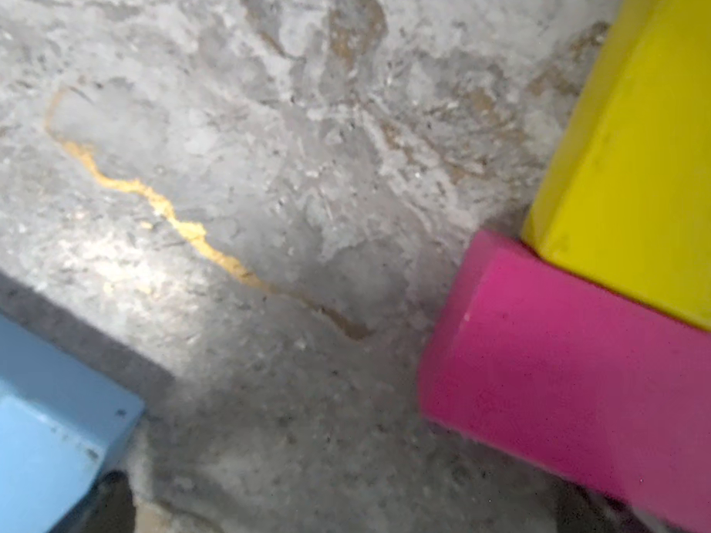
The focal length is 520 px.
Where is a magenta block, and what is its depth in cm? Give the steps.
Location: (638, 404)
Edge pixels: (599, 490), (673, 319)
Span in pixels = sqrt((673 - 599)^2 + (490 - 319)^2) = 186 px
Actual span ≈ 2.8 cm
Distance = focal length * actual span / span in pixels = 520 * 2.8 / 186 = 7.8 cm
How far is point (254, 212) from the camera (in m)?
0.095
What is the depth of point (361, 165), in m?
0.092
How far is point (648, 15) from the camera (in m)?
0.071
